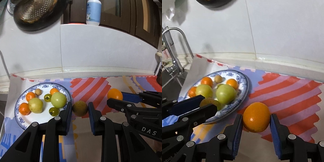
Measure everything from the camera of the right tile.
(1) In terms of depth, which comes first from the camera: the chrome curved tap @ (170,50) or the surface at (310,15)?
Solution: surface at (310,15)
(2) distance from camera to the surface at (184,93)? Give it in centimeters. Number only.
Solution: 37.5
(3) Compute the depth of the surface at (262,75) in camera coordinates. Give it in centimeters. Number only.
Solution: 32.2
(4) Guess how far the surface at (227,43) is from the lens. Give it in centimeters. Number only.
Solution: 36.5
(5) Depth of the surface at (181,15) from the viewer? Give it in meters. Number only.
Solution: 0.402
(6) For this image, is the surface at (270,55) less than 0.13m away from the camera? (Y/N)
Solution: N
